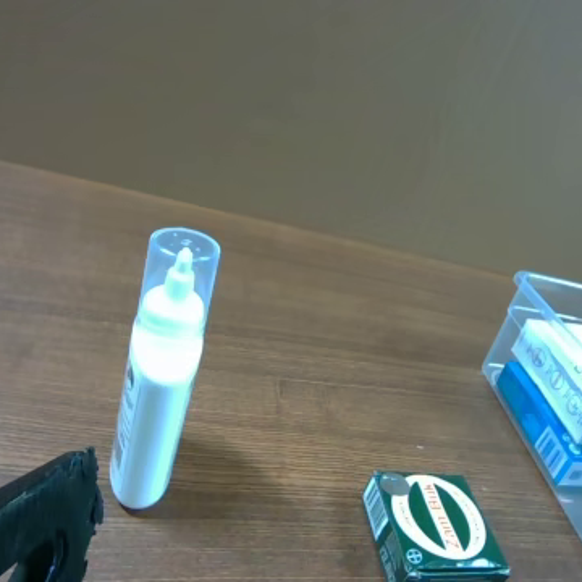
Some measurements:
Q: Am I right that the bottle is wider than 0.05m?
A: No.
